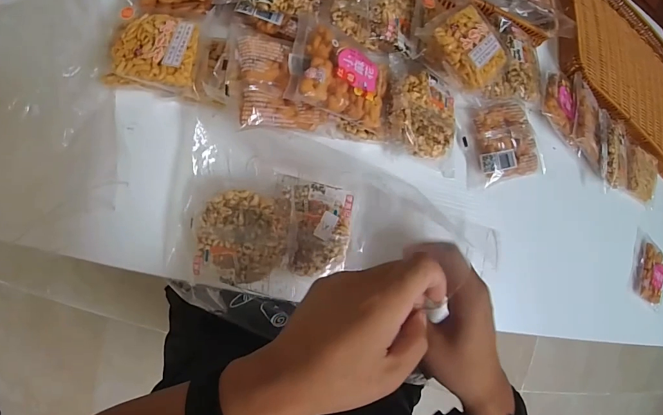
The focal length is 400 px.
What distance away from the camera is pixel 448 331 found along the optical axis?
28.3 centimetres

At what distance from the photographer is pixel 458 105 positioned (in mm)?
407

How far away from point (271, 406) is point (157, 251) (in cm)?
19.2

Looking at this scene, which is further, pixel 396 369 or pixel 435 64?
pixel 435 64

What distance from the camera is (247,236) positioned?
0.317 meters

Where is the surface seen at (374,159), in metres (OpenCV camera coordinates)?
(0.042, -0.045, 0.380)

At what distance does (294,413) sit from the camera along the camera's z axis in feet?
0.692

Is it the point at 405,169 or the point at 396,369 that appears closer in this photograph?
the point at 396,369

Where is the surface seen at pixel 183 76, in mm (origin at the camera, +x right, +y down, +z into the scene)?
(-119, -113, 307)

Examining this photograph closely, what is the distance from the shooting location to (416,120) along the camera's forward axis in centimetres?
34.7

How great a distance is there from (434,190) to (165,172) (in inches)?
10.26

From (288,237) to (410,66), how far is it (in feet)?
0.683

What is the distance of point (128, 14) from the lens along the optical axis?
294 mm

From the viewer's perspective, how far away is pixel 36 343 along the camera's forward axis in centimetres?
91.3

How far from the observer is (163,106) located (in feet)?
1.136

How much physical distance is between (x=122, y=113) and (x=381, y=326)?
30.3 centimetres

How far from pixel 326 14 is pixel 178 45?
0.434 feet

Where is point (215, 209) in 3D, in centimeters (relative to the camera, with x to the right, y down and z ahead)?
(-9.7, 0.1, 32.2)

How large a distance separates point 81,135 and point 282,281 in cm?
23.8

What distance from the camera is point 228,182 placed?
0.347 meters
